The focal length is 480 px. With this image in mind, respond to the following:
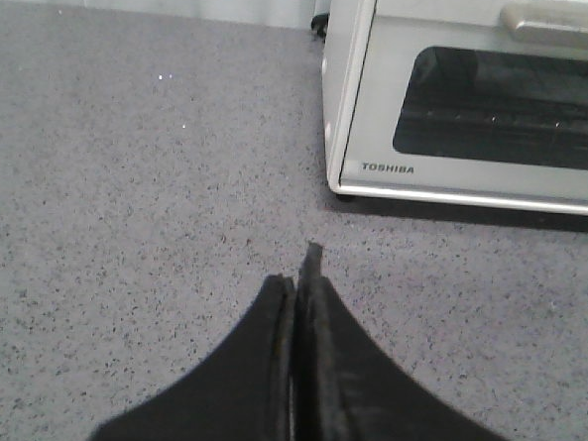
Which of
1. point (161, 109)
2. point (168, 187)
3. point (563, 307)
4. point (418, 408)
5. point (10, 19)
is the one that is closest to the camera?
point (418, 408)

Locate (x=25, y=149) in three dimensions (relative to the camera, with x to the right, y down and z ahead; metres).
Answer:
(-0.235, -0.063, 0.430)

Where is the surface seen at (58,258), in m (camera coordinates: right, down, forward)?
(-0.164, 0.026, 0.347)

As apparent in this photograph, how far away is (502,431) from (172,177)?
12.12 inches

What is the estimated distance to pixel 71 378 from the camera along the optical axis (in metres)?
0.286

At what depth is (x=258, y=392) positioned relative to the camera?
2.71 inches

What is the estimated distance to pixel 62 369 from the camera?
29.0 cm

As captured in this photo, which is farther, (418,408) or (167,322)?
(167,322)

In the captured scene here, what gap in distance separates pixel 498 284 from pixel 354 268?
0.355 feet

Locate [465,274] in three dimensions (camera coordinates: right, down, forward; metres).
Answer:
(0.130, 0.041, 0.371)

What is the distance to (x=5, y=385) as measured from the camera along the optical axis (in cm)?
28.0

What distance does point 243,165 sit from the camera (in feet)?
1.452

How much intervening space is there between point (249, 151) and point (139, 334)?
0.210 meters

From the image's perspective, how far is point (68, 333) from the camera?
1.006 feet

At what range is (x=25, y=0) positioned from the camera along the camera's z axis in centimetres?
65.8

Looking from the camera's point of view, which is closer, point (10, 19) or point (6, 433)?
point (6, 433)

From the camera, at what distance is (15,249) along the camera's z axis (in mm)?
350

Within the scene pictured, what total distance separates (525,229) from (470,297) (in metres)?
0.103

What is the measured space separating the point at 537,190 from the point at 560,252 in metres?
0.057

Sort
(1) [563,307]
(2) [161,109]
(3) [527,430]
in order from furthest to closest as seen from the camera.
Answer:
(2) [161,109] → (1) [563,307] → (3) [527,430]

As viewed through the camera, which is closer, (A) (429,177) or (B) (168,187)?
(A) (429,177)

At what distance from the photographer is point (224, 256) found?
0.362 metres

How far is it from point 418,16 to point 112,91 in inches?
13.72
